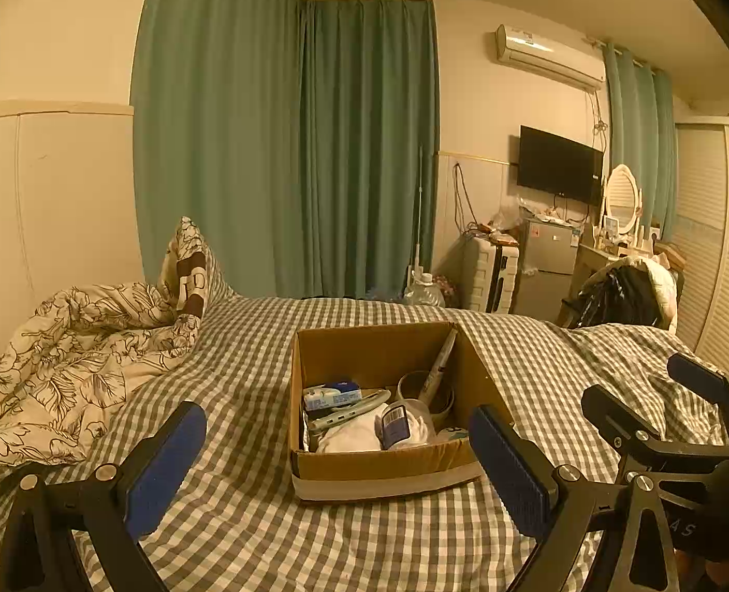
[request] please estimate depth for the small blue-and-white carton located at (331, 394)
Measure in millimeters. Roughly is fine.
[reply] 384 millimeters.
[request] What distance is the point at (166, 128) from the camera at in millimeters? Roughly is fine.
[reply] 699 millimeters.
[request] the tube located at (440, 361) further than 300 millimeters from cam
Write 1 for yes and 0 for no.
[reply] 1
[request] Which is nearer in depth, the open cardboard box located at (380, 470) or the round cup located at (424, 387)?
[reply] The open cardboard box.
